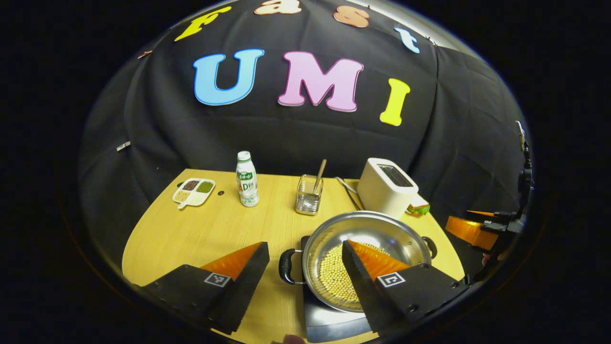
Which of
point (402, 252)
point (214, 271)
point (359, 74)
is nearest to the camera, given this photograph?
point (214, 271)

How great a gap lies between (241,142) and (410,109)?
89.9 cm

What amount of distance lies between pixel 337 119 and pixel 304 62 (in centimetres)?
33.4

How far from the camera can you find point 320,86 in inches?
21.39

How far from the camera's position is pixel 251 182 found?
0.44 meters

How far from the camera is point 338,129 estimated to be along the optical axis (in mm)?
665

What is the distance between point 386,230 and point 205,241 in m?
0.48

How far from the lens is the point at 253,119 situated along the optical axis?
23.70 inches

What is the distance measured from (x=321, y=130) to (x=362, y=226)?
0.51 meters

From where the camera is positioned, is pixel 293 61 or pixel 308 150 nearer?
pixel 293 61

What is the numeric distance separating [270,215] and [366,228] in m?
0.29

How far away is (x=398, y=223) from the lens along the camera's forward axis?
286mm

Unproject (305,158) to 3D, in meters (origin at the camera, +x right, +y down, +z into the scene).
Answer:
(0.003, -0.090, 0.738)

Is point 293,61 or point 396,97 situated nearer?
point 293,61

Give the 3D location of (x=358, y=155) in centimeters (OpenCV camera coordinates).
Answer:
(27.9, -11.2, 75.0)

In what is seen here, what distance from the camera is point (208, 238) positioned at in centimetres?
34.1

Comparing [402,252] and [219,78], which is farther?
[219,78]

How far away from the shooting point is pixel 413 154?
0.79 meters

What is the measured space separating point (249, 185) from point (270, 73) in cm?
51.6

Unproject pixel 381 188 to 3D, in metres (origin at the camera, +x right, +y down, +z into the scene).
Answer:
(0.229, 0.044, 0.416)

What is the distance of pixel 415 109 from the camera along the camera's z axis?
61.3cm

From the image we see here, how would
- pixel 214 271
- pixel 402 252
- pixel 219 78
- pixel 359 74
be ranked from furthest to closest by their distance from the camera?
pixel 359 74 > pixel 219 78 > pixel 402 252 > pixel 214 271

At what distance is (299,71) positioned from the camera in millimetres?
496
